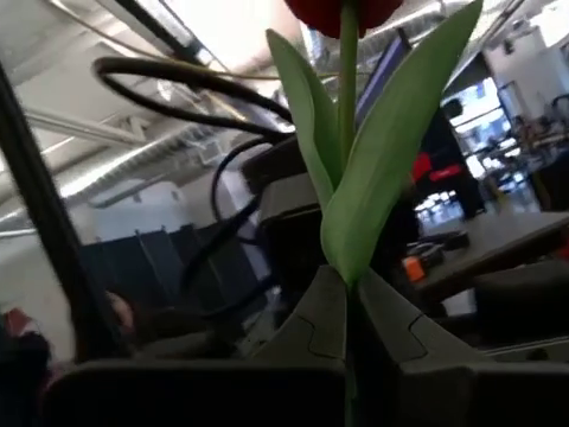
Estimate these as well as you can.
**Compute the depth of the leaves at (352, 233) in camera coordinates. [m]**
0.10 m

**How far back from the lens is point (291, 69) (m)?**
0.11 m

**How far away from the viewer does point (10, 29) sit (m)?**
2.41 m

